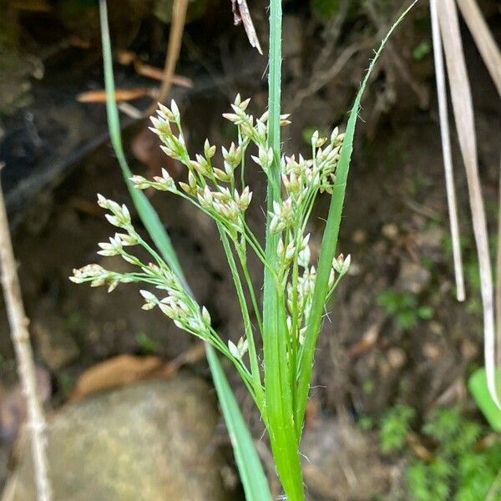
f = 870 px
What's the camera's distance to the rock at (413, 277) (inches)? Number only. 12.5
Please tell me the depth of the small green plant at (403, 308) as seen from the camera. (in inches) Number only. 12.4
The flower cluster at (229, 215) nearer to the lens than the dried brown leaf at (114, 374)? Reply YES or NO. YES
